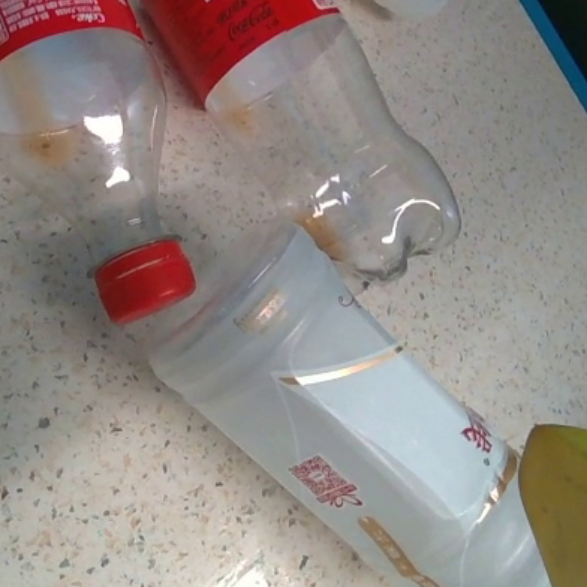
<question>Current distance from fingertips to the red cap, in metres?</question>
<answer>0.086</answer>
